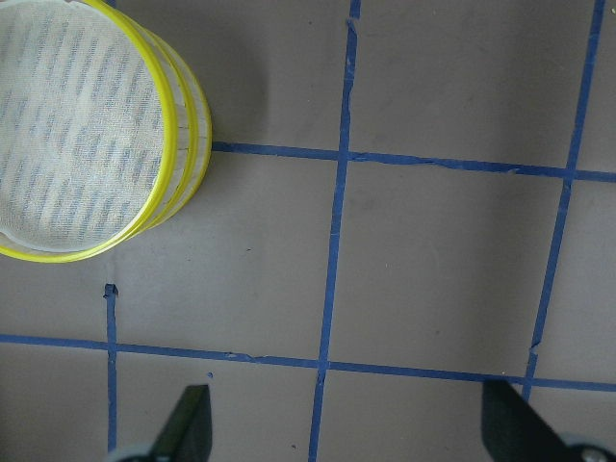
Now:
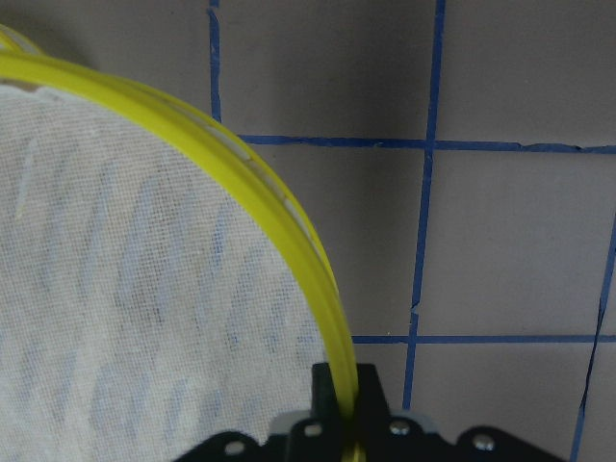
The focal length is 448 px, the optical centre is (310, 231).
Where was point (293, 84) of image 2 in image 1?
[429, 102]
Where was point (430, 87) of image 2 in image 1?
[577, 112]
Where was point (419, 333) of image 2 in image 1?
[536, 375]
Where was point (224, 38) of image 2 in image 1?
[362, 50]
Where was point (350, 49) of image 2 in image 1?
[494, 68]
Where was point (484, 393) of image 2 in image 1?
[600, 445]
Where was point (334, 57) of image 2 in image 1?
[476, 75]
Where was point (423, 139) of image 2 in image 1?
[563, 167]
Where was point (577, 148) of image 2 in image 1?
out of view
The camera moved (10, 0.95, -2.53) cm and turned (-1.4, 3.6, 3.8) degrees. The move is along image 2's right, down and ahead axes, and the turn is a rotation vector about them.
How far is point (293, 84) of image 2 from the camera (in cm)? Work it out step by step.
Same point in image 1: (429, 102)
Lens distortion: small
Without the rotation = (429, 102) rotated by (1.4, -3.6, -3.8) degrees = (391, 85)
Disparity in x = 391 - 293 = 98 px
Pixels from centre = 391 - 310 = 81 px
Depth = (focal length * move right - pixels from centre * move ahead) / disparity = (448 * 10 - 81 * (-2.53)) / 98 = (4480 - (-204.93)) / 98 = 4684.93 / 98 = 47.8 cm
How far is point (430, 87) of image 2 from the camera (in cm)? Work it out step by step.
Same point in image 1: (577, 112)
Lens distortion: small
Without the rotation = (577, 112) rotated by (1.4, -3.6, -3.8) degrees = (533, 88)
Disparity in x = 533 - 430 = 103 px
Pixels from centre = 533 - 310 = 223 px
Depth = (focal length * move right - pixels from centre * move ahead) / disparity = (448 * 10 - 223 * (-2.53)) / 103 = (4480 - (-564.19)) / 103 = 5044.19 / 103 = 49.0 cm
